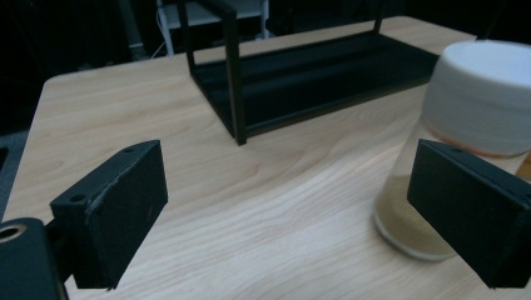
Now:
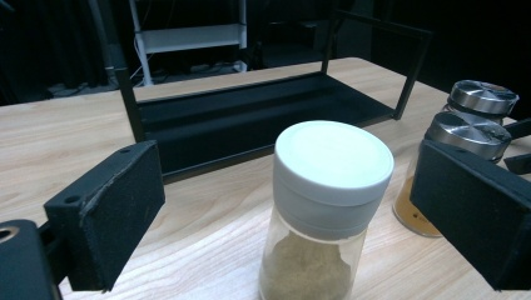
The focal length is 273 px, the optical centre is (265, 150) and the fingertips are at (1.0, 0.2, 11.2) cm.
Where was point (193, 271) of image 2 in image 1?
[302, 212]
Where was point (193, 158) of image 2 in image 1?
[272, 112]
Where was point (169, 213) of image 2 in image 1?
[262, 162]
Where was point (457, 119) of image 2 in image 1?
out of view
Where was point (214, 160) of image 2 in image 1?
[294, 114]
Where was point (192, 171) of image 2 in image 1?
[275, 124]
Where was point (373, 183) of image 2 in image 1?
out of view
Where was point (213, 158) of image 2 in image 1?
[292, 112]
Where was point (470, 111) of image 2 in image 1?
out of view
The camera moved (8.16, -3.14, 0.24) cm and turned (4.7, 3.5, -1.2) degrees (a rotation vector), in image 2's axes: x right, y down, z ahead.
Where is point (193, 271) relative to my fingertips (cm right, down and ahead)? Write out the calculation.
Same point in image 1: (302, 212)
Lens distortion: small
With the camera's turn undone = (302, 212) rotated by (-4.7, -3.5, 1.2) degrees = (284, 236)
Shift in x = 284 - 193 = 91 px
Pixels from centre = 284 - 265 = 19 px
Depth = (focal length · move right - pixels from centre · move ahead) / shift = (273 · 8.16 - 19 · 0.24) / 91 = (2227.68 - 4.56) / 91 = 2223.12 / 91 = 24.4 cm
Right of the camera = (x - centre x) · depth / focal length = (193 - 265) · 24.4 / 273 = -6.4 cm
Down from the camera = (y - centre y) · depth / focal length = (271 - 150) · 24.4 / 273 = 10.8 cm
Offset = (right, down, depth) - fingertips = (-6.4, 10.8, 24.4) - (1.0, 0.2, 11.2) = (-7.4, 10.6, 13.2) cm
Between the fingers? no
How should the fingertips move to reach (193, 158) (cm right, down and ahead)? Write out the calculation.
Same point in image 1: (272, 112)
Lens distortion: small
With the camera's turn undone = (272, 112) rotated by (-4.7, -3.5, 1.2) degrees = (256, 135)
Shift in x = 256 - 193 = 63 px
Pixels from centre = 256 - 265 = -9 px
Depth = (focal length · move right - pixels from centre · move ahead) / shift = (273 · 8.16 - (-9) · 0.24) / 63 = (2227.68 - (-2.16)) / 63 = 2229.84 / 63 = 35.4 cm
Right of the camera = (x - centre x) · depth / focal length = (193 - 265) · 35.4 / 273 = -9.3 cm
Down from the camera = (y - centre y) · depth / focal length = (158 - 150) · 35.4 / 273 = 1.0 cm
Offset = (right, down, depth) - fingertips = (-9.3, 1.0, 35.4) - (1.0, 0.2, 11.2) = (-10.3, 0.8, 24.2) cm
Between the fingers? no
